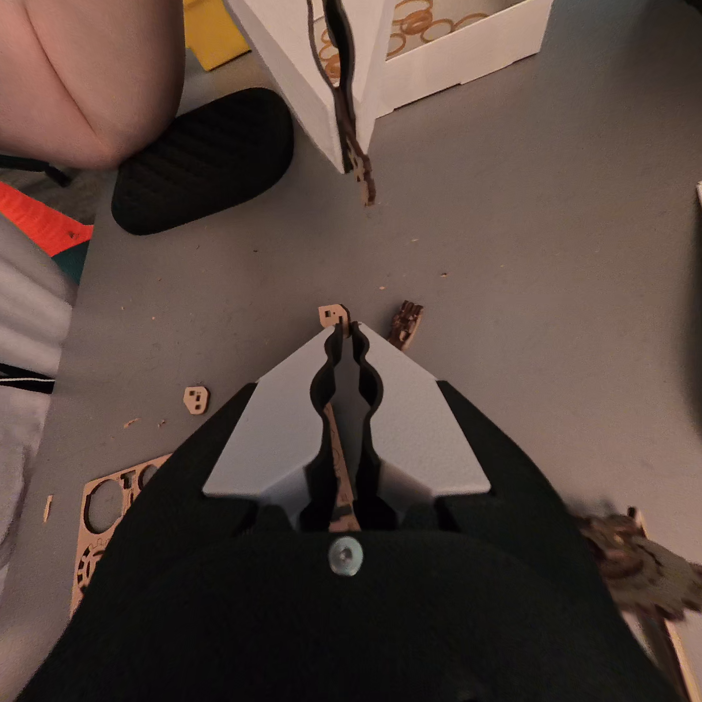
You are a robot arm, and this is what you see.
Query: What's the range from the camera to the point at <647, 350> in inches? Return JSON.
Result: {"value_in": 5.6}
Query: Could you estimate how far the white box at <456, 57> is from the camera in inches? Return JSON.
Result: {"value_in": 8.4}
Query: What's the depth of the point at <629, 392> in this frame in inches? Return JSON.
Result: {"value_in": 5.4}
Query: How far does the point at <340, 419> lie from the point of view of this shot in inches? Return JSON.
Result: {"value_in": 6.7}
